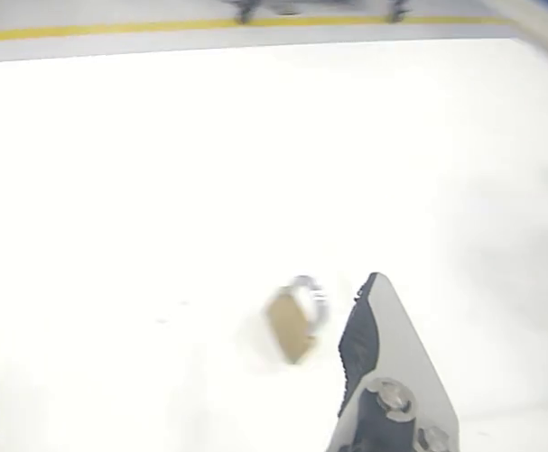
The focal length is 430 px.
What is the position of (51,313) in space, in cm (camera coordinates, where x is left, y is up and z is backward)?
(14.8, -5.9, -26.5)

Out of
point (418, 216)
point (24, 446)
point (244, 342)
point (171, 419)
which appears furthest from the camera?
point (418, 216)

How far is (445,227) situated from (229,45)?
1901 millimetres

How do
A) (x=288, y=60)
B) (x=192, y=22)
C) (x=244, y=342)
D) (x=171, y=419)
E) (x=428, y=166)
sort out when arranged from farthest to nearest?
(x=192, y=22) > (x=288, y=60) > (x=428, y=166) > (x=244, y=342) > (x=171, y=419)

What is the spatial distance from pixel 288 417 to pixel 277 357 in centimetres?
4.1

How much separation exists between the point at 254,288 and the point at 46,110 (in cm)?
27.1

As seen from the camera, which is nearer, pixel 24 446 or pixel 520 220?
pixel 24 446

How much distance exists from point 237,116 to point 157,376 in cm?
30.7

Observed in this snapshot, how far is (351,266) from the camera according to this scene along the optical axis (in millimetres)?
383

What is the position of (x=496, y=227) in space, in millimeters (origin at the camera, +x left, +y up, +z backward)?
(-211, -3, -479)

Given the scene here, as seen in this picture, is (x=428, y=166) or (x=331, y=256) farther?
(x=428, y=166)

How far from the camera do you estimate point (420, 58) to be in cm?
70.1

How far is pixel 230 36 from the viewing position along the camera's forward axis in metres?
2.184

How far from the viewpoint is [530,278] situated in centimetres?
44.0

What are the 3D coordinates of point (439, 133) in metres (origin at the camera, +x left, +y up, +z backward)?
(-0.190, 0.109, -0.577)

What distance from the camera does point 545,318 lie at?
41.0cm

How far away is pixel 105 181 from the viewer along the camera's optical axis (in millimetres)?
362

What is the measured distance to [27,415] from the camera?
219mm

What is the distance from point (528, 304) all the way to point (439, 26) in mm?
2867

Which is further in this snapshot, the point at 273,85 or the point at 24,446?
the point at 273,85

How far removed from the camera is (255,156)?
44.7 cm

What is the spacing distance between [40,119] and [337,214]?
297mm

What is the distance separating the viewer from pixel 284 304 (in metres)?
0.302
